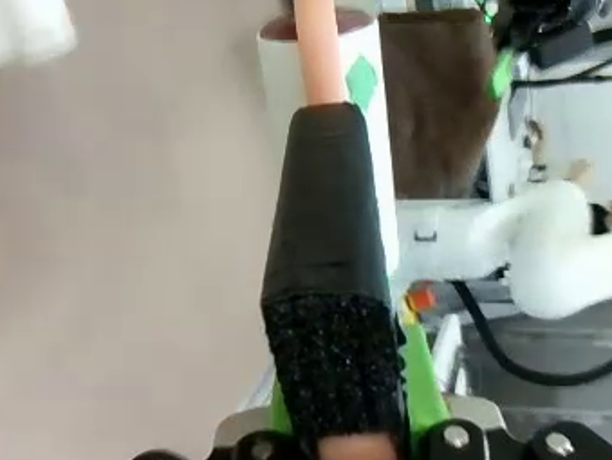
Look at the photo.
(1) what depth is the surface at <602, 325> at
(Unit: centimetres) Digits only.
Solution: 374.6
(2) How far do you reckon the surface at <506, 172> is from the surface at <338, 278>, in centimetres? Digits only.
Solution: 251.3
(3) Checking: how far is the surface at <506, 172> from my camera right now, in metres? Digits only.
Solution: 2.474
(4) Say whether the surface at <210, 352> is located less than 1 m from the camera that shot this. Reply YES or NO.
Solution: YES.
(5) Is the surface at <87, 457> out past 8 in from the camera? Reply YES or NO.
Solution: YES.
